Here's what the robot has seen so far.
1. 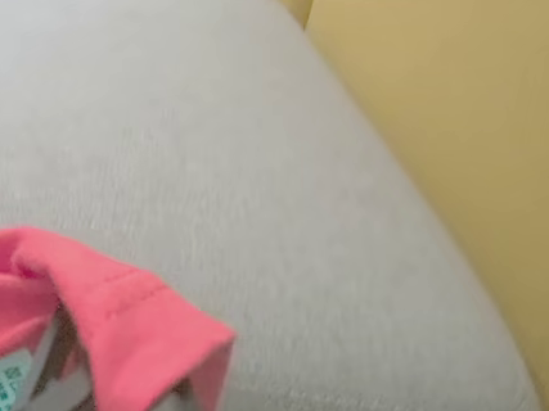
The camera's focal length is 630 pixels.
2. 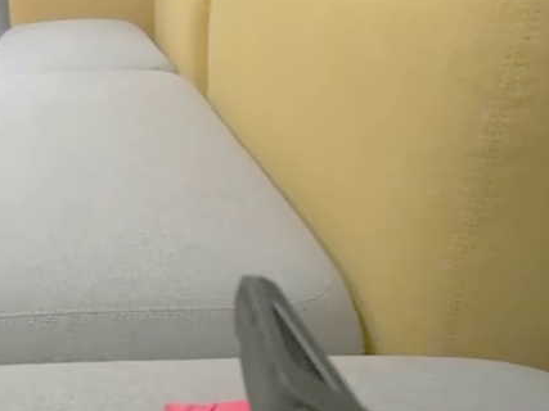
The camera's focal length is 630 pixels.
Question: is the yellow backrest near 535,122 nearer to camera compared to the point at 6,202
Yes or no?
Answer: Yes

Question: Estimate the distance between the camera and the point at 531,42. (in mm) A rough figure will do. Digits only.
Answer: 497

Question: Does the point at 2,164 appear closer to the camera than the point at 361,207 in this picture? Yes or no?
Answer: No

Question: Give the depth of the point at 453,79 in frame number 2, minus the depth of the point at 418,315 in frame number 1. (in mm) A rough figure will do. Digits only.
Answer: 97

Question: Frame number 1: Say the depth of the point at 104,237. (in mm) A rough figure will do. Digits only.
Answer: 400

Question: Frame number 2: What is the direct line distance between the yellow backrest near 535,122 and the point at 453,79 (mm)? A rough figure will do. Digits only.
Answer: 67

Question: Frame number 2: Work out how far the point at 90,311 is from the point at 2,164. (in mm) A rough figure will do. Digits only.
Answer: 339

